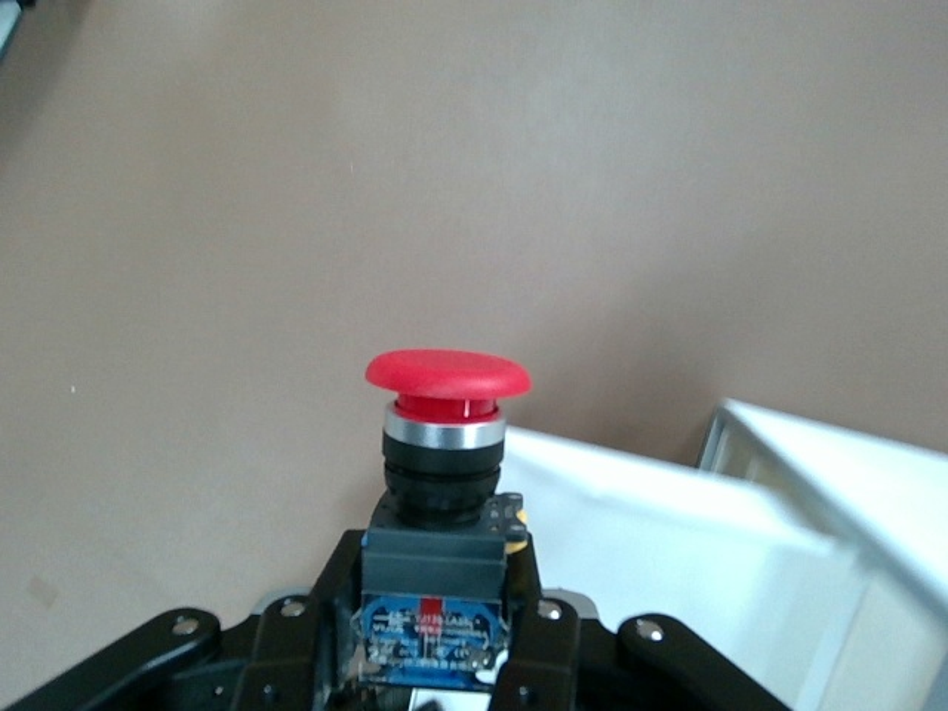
From one end to the other, the red button is roughly 4 centimeters.
The depth at the red button is 13 centimeters.
